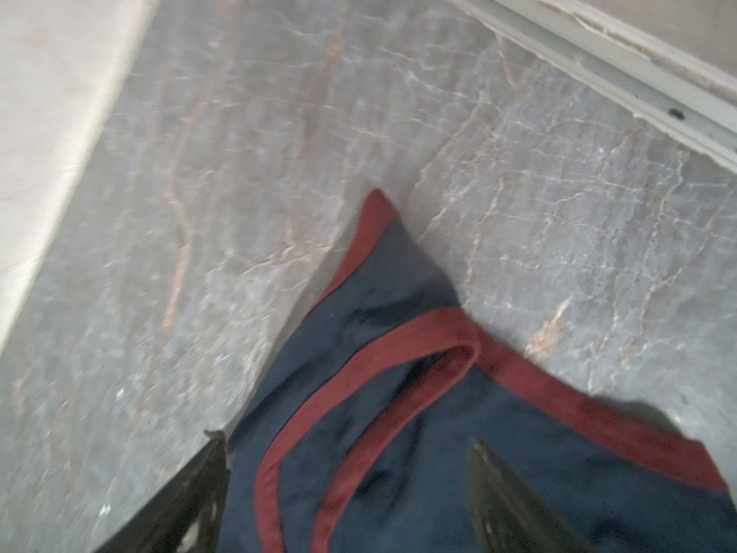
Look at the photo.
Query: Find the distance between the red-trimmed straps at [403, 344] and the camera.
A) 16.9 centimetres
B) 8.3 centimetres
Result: A
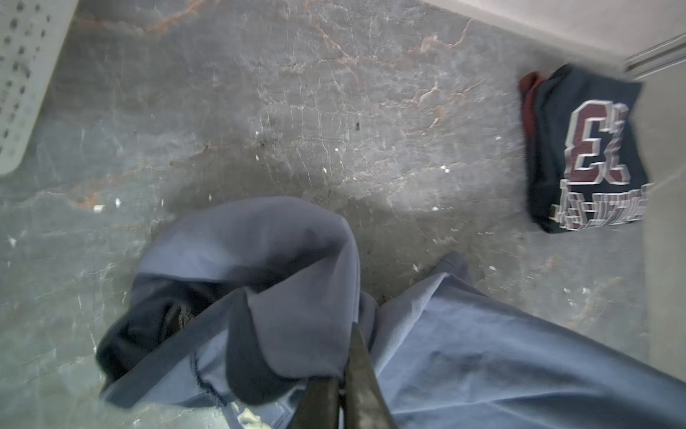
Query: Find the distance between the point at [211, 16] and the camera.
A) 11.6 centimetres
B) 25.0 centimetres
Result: B
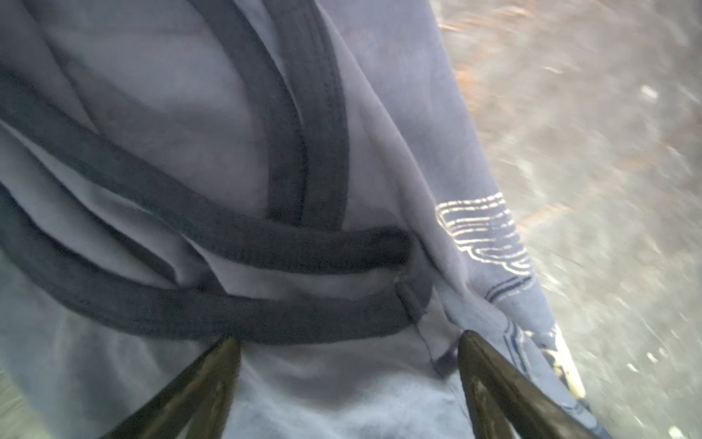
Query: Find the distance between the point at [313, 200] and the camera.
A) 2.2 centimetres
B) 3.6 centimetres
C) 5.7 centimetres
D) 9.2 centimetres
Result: D
